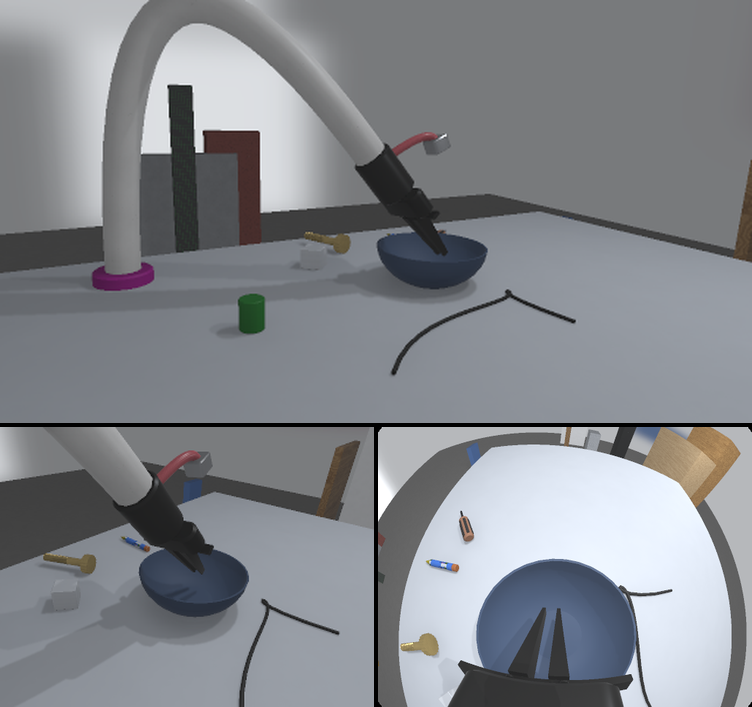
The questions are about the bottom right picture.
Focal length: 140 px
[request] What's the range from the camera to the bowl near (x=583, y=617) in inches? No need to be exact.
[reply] Approximately 8 inches.
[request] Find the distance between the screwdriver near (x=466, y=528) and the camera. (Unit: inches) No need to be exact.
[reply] Approximately 9 inches.
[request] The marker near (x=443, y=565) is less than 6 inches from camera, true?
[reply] no
